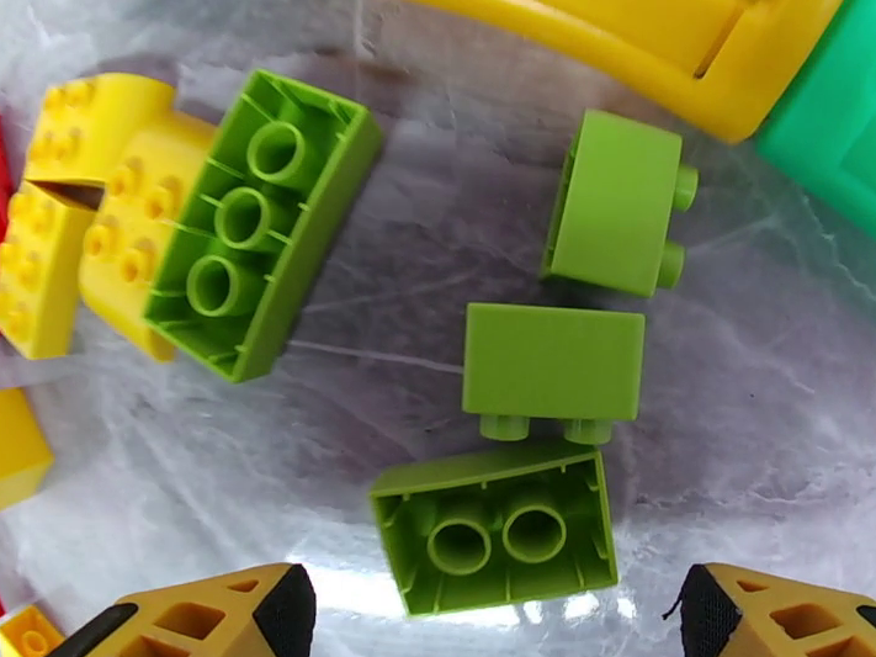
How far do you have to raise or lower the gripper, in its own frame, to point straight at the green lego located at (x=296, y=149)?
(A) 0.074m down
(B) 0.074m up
(B) 0.074m up
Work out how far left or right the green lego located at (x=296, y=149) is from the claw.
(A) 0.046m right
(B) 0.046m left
(B) 0.046m left
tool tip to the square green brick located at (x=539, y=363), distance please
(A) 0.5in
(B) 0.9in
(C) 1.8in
(C) 1.8in
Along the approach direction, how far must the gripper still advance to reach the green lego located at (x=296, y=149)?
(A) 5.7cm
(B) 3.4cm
(A) 5.7cm
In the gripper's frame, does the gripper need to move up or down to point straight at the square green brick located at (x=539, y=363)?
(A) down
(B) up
(B) up
